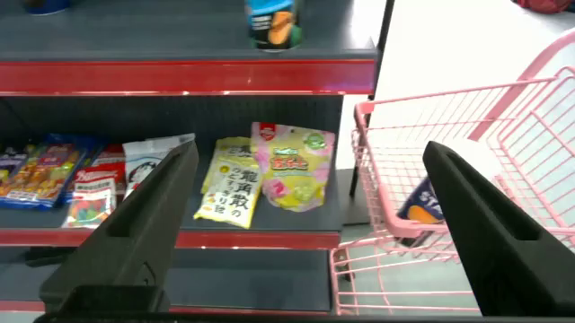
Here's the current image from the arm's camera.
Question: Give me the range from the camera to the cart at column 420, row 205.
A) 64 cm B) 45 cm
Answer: B

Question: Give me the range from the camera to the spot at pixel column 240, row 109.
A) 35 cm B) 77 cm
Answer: B

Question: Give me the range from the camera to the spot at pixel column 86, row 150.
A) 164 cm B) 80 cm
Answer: B

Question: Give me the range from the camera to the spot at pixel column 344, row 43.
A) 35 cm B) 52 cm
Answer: A

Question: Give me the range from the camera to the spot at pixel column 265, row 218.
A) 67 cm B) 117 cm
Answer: A

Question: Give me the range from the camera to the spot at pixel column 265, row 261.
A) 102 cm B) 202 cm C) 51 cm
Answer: A

